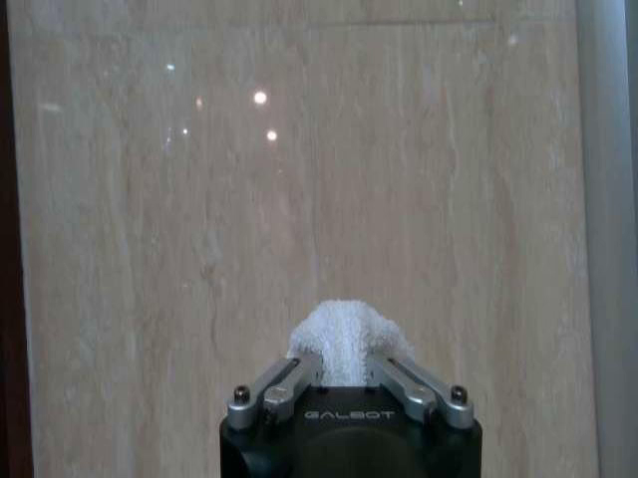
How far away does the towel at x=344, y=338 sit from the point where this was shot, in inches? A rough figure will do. approximately 7 inches
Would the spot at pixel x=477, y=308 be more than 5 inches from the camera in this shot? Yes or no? yes
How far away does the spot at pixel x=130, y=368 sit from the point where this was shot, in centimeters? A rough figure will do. approximately 26 centimeters
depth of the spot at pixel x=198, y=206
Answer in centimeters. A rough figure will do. approximately 26 centimeters
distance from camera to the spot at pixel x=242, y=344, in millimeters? approximately 263 millimeters
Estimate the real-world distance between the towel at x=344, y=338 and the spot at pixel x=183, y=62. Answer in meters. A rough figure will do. approximately 0.22 meters
